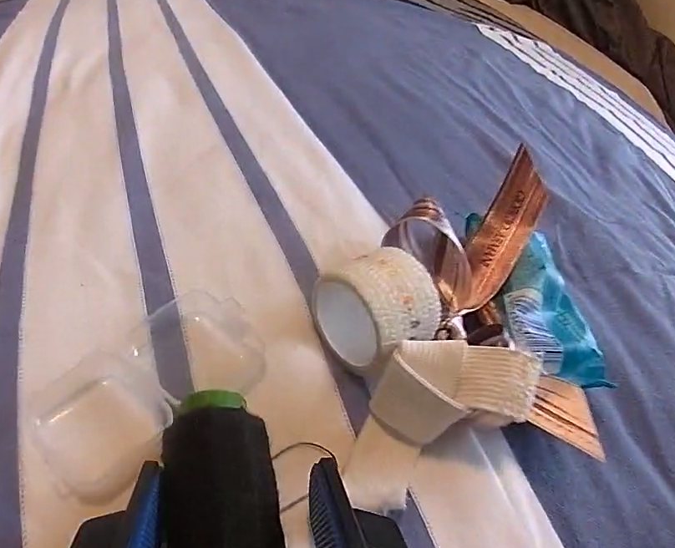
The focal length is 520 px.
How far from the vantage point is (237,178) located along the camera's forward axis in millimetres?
230

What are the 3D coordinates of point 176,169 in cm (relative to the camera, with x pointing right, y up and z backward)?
(-7.2, 4.9, -22.7)

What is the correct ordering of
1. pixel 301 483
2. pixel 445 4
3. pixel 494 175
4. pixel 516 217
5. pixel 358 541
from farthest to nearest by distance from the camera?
pixel 445 4
pixel 494 175
pixel 516 217
pixel 301 483
pixel 358 541

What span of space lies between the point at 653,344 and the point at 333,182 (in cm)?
17.6

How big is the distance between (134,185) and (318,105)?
14.3cm

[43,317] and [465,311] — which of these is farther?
[465,311]

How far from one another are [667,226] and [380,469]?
0.369 meters

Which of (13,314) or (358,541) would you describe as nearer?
(358,541)

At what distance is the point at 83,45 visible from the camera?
0.344 meters

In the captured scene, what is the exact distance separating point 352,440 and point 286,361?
0.109 feet

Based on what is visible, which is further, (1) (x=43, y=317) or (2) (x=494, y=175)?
(2) (x=494, y=175)

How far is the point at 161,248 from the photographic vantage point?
0.608ft

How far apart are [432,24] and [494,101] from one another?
0.272m

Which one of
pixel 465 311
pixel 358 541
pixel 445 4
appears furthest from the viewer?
pixel 445 4

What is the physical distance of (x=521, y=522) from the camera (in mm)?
135

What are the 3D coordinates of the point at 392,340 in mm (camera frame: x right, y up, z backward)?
(16, -18, -144)

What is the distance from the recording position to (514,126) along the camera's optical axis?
1.311 ft

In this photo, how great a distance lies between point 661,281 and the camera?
273mm

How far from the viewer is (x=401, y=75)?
1.324 ft

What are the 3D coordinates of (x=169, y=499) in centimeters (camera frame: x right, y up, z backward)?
(-3.7, -5.0, -10.3)

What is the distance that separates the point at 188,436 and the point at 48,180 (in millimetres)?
159

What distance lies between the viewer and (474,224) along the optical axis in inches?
8.47

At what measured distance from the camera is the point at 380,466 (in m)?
0.139
